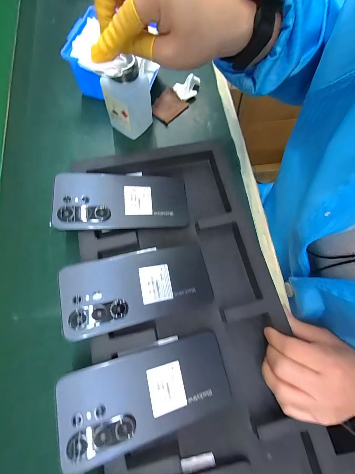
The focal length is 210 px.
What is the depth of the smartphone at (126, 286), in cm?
24.5
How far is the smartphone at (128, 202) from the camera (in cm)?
27.7
